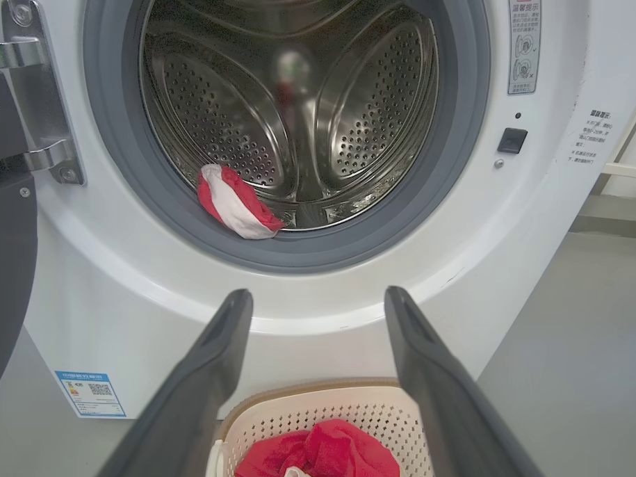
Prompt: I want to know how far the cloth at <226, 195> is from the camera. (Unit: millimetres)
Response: approximately 375mm

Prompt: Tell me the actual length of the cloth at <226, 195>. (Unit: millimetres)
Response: approximately 111mm

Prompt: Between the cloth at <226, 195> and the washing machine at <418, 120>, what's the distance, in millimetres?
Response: approximately 215mm

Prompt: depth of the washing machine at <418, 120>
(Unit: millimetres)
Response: approximately 330mm

